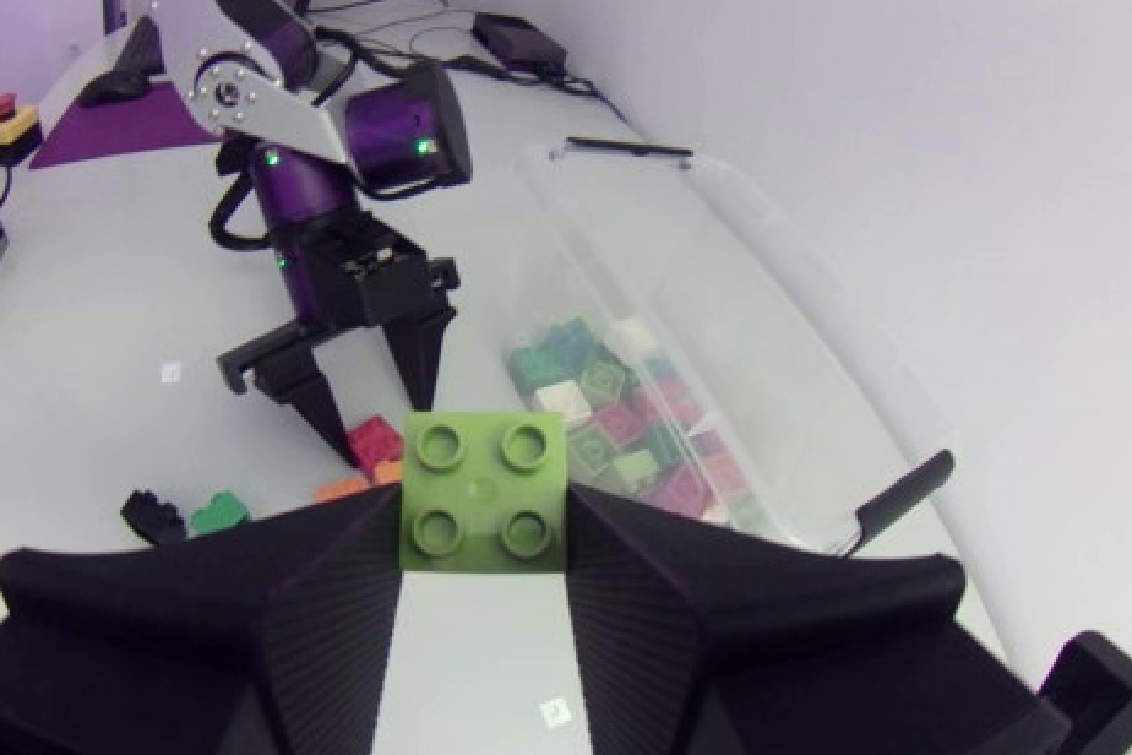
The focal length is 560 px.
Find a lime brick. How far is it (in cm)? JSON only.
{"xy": [491, 493], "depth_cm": 9.7}
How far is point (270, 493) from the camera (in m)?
0.33
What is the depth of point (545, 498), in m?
0.10
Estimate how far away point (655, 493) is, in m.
0.26
